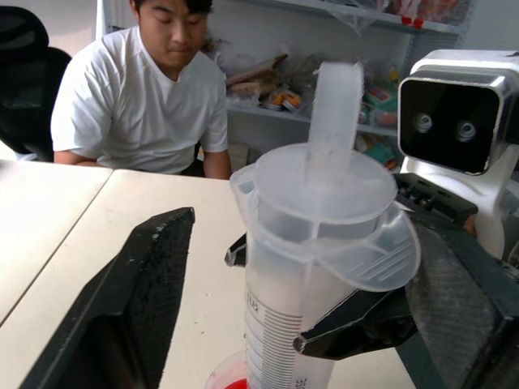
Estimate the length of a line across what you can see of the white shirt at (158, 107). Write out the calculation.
True size ≈ 48.3 cm
Endpoints: (63, 79), (226, 128)
Apparent size = √((226 - 63)² + (128 - 79)²) = 170 px
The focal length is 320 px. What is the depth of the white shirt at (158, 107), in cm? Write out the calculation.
Distance from the camera = focal length · true size / apparent size = 320 · 48.3 / 170 = 90.9 cm
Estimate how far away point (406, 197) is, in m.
0.145
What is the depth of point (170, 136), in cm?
93.2
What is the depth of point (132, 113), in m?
0.825
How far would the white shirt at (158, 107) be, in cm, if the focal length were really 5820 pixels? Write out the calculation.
Distance from the camera = focal length · true size / apparent size = 5820 · 48.3 / 170 = 1653.6 cm
